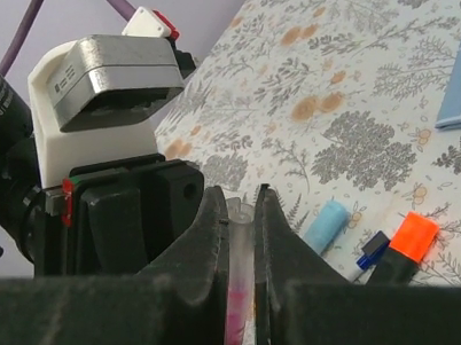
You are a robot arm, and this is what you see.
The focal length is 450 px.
[request] Which side of the photo is the light-blue cap at pixel x=331, y=220 not on, right or left?
[reply] left
[request] If the wrist turned the camera away from the light-blue cap at pixel x=331, y=220, would it be turning right or left?
[reply] left
